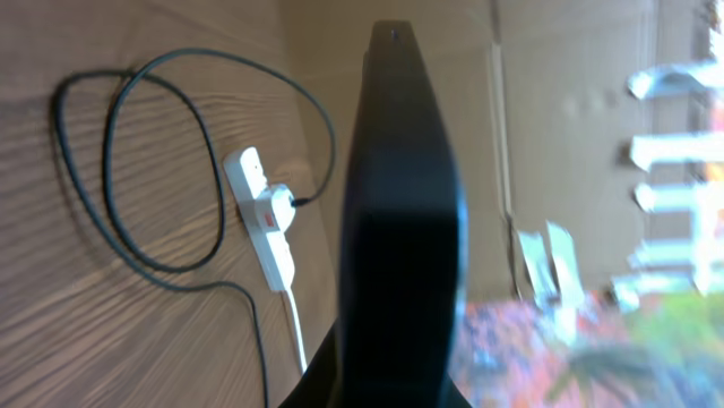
Operator: I want to know how far the surface at (682, 133) is from the surface at (158, 363). Roughly is fine. Tell me briefly.
Robot: Estimated: 104 cm.
Operator: Find the distance between the surface at (351, 44) and the camera. Roughly is fine. Tell me briefly.
Robot: I'd estimate 79 cm.
Operator: Where along the depth axis is the surface at (233, 235), counting from the camera? Roughly is fine. Tell me briefly.
Robot: Somewhere near 44 cm.
